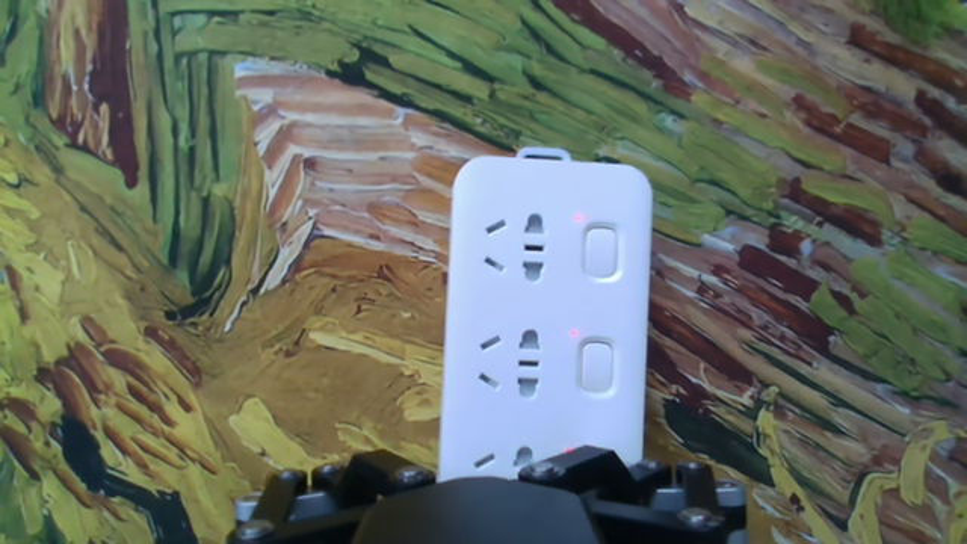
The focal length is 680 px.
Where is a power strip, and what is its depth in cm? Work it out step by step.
Position in the image: (546, 342)
Edges: (448, 312), (647, 321)
Apparent size = sqrt((647 - 448)**2 + (321 - 312)**2) = 199 px
True size ~ 7.2 cm
Depth = focal length * true size / apparent size = 680 * 7.2 / 199 = 24.6 cm
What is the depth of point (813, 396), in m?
0.282
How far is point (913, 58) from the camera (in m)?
0.288
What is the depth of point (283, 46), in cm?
26.8
